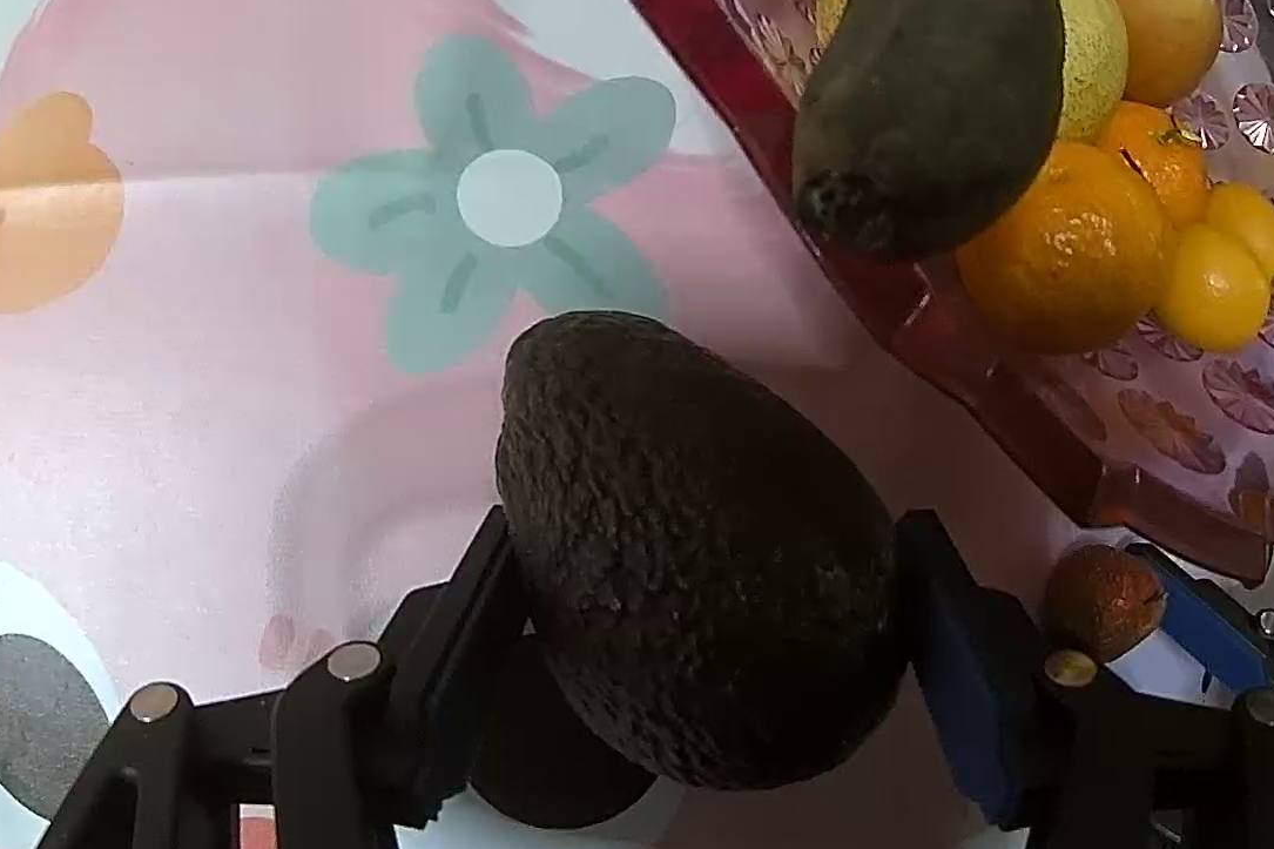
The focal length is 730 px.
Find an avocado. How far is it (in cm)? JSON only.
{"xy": [703, 550], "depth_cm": 8.3}
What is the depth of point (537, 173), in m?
0.141
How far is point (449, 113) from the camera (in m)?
0.137
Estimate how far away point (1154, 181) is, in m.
0.156
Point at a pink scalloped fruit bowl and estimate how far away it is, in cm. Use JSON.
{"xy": [1219, 459], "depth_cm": 12.0}
